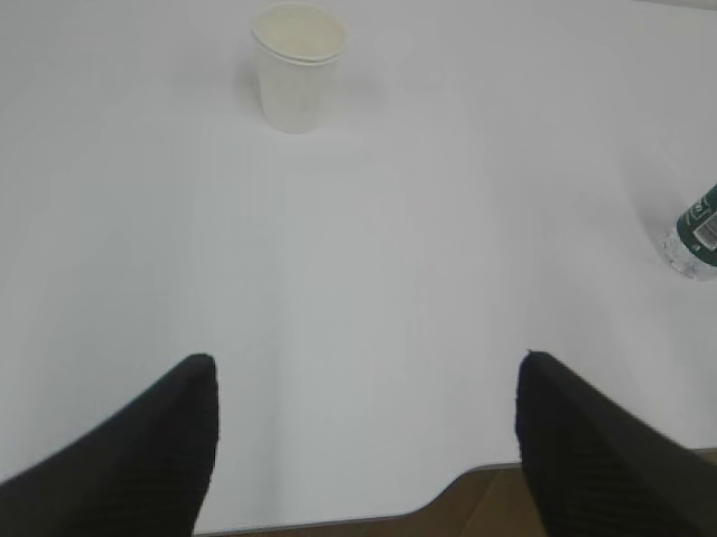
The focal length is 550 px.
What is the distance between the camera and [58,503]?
67 mm

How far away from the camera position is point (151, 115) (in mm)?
475

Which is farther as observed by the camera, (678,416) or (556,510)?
(678,416)

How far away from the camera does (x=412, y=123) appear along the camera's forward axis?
0.53m

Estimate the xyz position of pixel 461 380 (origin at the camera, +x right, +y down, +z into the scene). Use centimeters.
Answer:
(7.3, 9.3, 39.5)

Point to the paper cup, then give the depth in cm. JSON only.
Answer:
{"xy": [299, 67], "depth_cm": 42.9}

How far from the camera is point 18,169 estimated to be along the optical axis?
0.42 metres

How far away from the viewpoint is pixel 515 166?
52.8 centimetres

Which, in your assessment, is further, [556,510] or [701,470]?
[556,510]

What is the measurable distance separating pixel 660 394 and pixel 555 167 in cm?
22.6

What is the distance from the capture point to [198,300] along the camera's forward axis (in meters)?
0.39

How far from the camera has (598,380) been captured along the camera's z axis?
414 mm

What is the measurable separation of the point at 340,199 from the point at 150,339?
0.615ft

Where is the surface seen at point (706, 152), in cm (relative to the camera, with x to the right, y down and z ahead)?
(36.7, -10.3, 58.7)

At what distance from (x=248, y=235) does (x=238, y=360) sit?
103mm

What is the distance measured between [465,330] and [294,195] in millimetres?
177

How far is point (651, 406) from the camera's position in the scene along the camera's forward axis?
0.41 metres

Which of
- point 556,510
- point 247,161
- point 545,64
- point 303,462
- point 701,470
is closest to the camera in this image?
point 701,470
